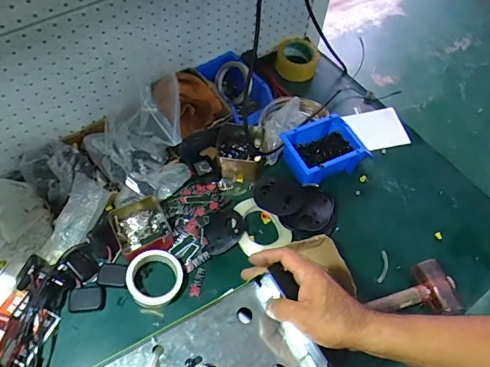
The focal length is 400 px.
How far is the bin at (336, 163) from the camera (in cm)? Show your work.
Edge pixels: (287, 164), (358, 138)
True span ≈ 16.5 cm
Span in pixels = √((358 − 287)² + (164 − 138)²) = 76 px
Distance from the camera = focal length × true span ÷ span in pixels = 400 × 16.5 ÷ 76 = 86.8 cm
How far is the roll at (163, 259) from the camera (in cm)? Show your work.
Edge pixels: (125, 278), (183, 278)
True span ≈ 10.5 cm
Span in pixels = 183 − 125 = 58 px
Distance from the camera = focal length × true span ÷ span in pixels = 400 × 10.5 ÷ 58 = 72.4 cm
